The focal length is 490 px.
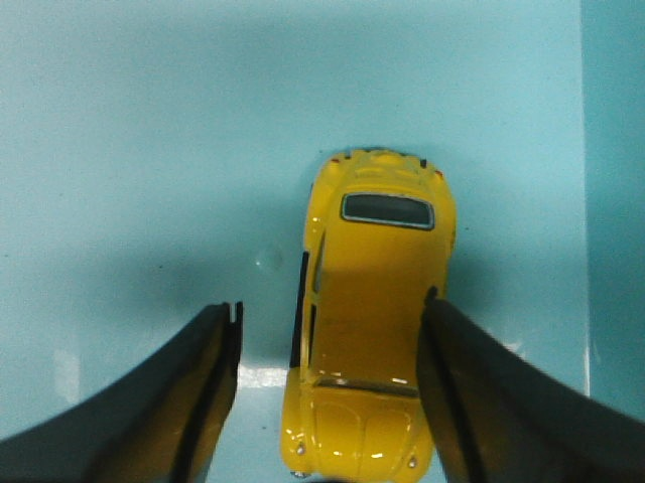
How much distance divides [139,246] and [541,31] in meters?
0.16

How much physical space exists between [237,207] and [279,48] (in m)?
0.06

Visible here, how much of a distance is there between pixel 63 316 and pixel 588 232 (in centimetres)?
18.5

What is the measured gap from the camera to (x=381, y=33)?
177mm

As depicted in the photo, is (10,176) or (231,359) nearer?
(231,359)

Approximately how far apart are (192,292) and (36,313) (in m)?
0.05

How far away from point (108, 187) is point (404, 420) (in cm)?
12.4

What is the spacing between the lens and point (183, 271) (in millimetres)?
175

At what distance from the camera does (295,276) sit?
0.572ft

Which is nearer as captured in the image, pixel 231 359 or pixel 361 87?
pixel 231 359

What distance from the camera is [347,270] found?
13.7 cm

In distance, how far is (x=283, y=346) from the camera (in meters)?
0.17

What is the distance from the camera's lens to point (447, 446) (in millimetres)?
101

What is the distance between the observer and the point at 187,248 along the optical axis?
0.17 metres

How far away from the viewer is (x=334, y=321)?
0.14m

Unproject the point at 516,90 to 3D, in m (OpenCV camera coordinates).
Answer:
(0.068, -0.046, 0.176)

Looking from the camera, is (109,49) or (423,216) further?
(109,49)

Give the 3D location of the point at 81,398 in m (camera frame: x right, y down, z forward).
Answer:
(-0.084, 0.063, 0.174)

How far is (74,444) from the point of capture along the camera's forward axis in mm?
63

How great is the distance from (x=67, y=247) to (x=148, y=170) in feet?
0.13

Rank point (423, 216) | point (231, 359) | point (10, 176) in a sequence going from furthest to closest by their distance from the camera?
point (10, 176) → point (423, 216) → point (231, 359)

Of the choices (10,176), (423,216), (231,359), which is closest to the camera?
(231,359)

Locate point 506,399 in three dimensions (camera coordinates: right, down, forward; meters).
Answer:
(0.028, 0.028, 0.076)
